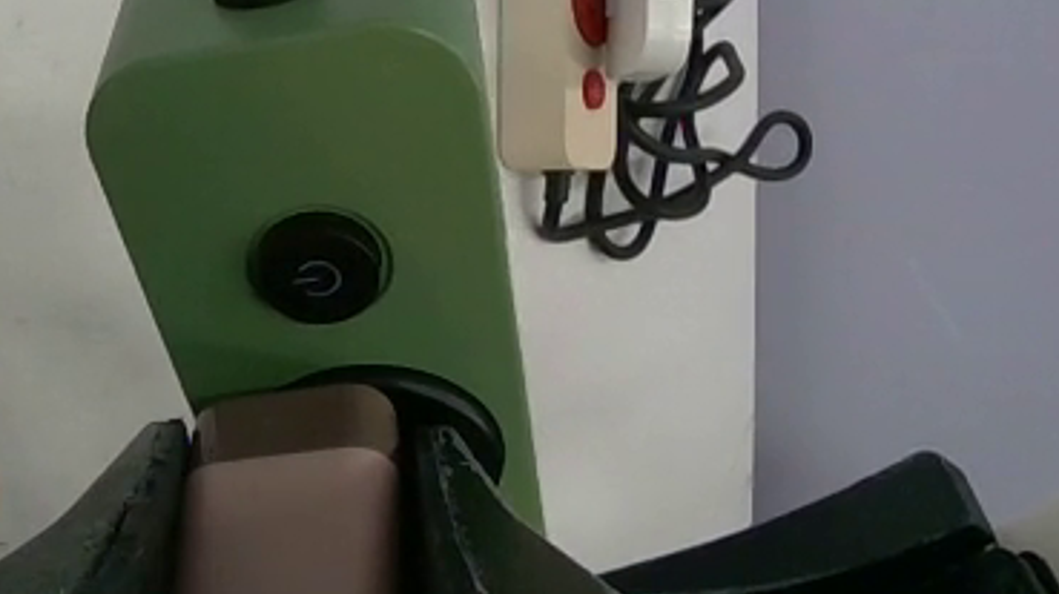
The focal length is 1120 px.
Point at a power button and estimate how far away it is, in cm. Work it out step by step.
Location: (317, 262)
Edge pixels: (251, 266), (388, 266)
Apparent span = 388 − 251 = 137 px
Physical span ≈ 1.6 cm
Depth = focal length × physical span ÷ apparent span = 1120 × 1.6 ÷ 137 = 13.1 cm
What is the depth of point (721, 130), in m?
0.64
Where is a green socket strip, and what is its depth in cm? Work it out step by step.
Location: (291, 159)
Edge pixels: (135, 264), (500, 216)
Apparent span = √((500 − 135)² + (264 − 216)²) = 368 px
Physical span ≈ 4.3 cm
Depth = focal length × physical span ÷ apparent span = 1120 × 4.3 ÷ 368 = 13.1 cm
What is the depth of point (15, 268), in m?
0.26
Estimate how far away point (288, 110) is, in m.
0.12
